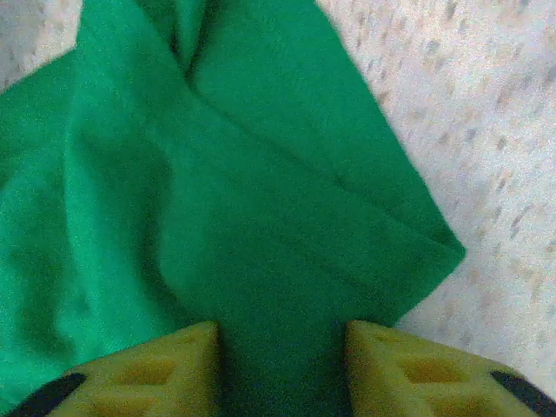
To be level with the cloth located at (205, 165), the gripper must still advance 3.5 centimetres.
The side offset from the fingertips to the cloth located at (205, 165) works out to 2.5 centimetres to the left.
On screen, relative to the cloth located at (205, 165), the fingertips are lower.
